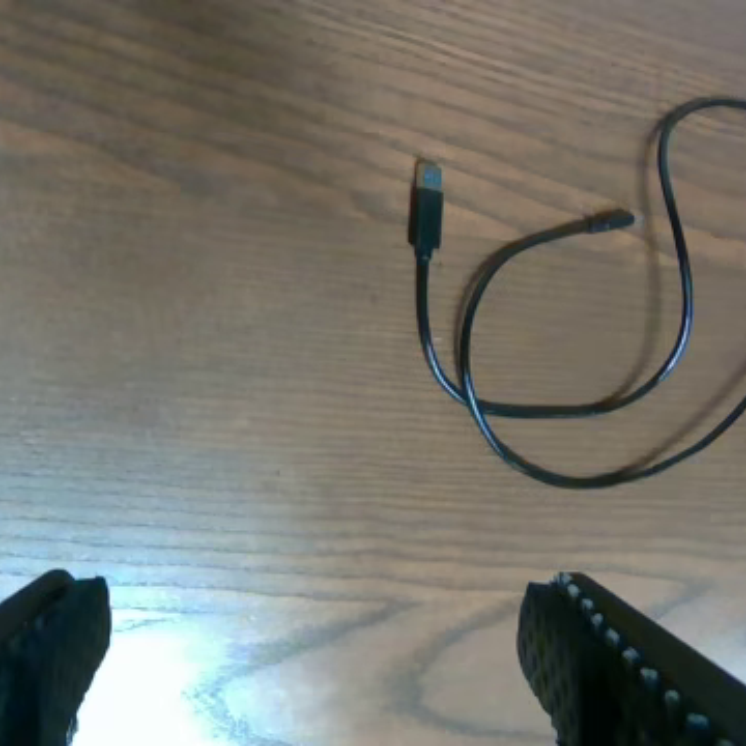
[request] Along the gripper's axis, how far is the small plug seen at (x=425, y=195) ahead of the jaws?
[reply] 0.26 meters
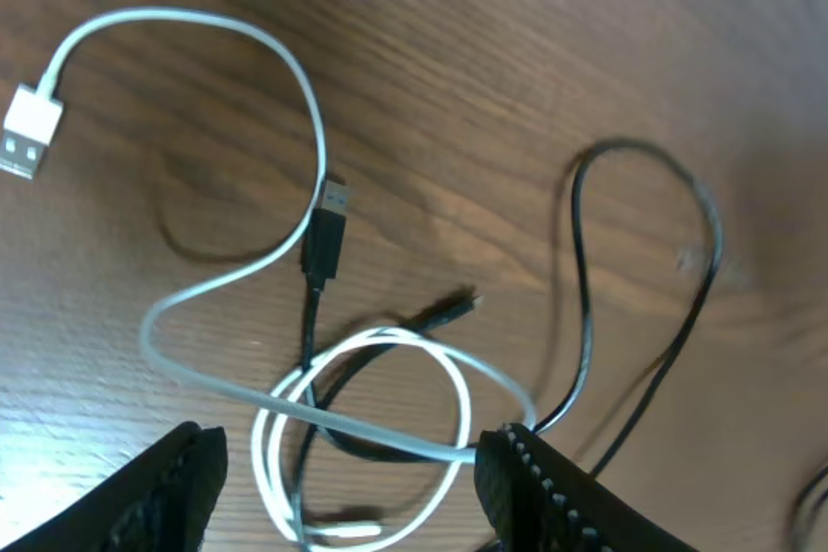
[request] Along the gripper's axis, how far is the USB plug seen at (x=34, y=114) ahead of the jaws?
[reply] 0.10 meters
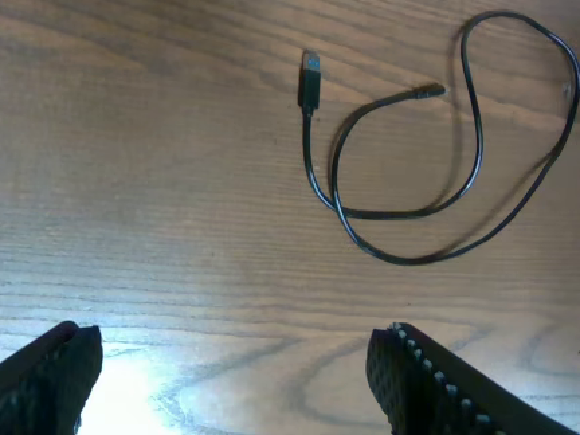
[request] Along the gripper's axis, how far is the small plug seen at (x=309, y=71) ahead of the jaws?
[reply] 0.26 meters
